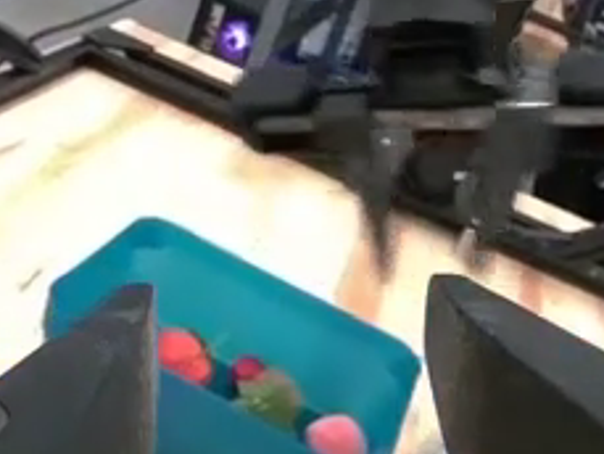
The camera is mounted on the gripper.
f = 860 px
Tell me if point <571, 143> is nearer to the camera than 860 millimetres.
Yep
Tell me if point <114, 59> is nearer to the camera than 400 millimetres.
Nope
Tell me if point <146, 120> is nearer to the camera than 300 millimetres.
Nope
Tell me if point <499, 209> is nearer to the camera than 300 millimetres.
Nope
